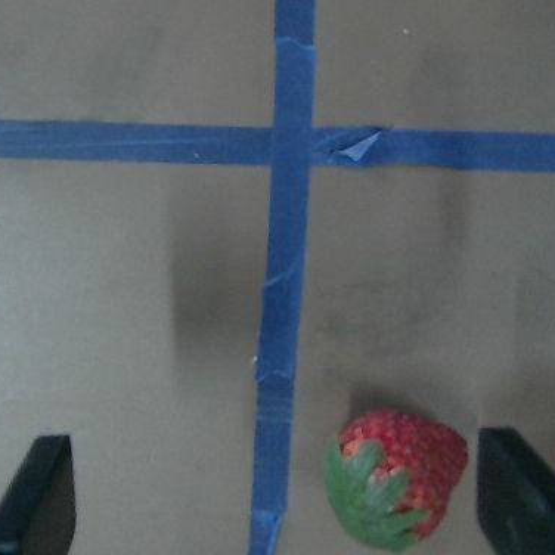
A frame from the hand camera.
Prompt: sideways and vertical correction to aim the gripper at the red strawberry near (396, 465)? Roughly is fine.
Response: Move 3 cm right and 0 cm down to align with the red strawberry near (396, 465).

